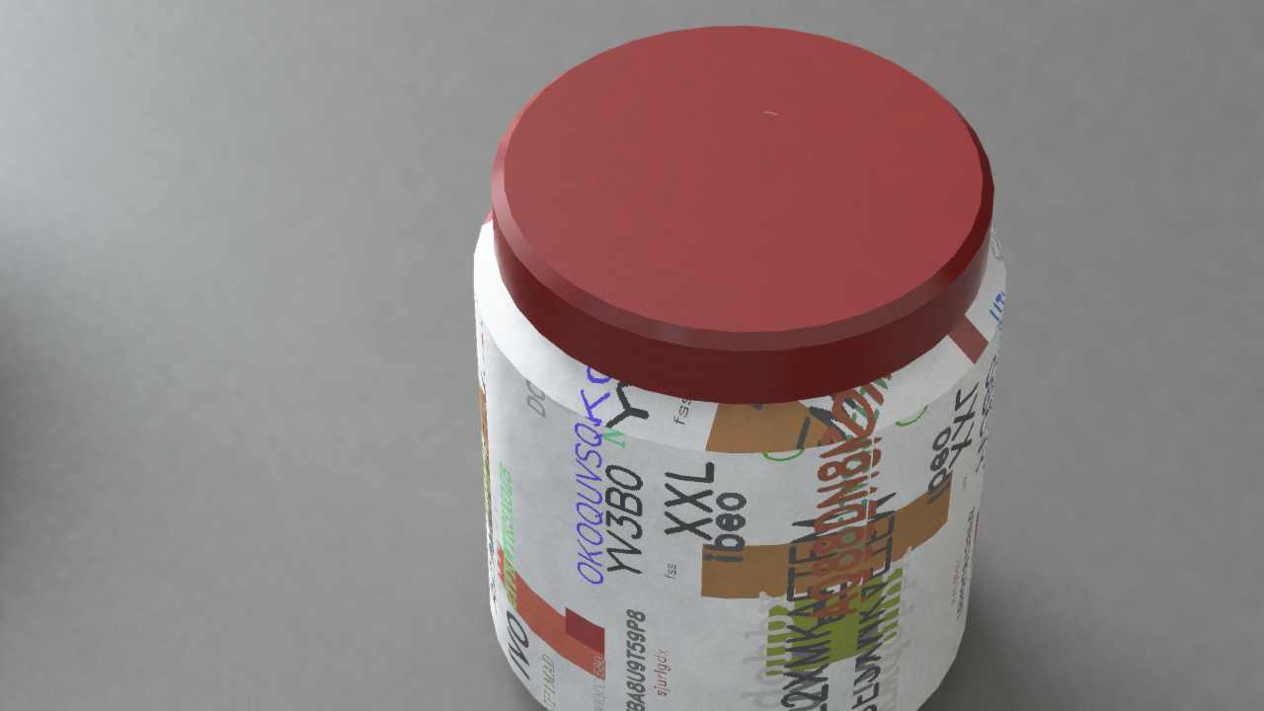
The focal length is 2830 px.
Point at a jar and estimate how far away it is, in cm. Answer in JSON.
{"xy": [736, 377], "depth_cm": 42.3}
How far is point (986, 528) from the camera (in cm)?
53.3
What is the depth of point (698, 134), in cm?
45.3
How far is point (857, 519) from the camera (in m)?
0.45
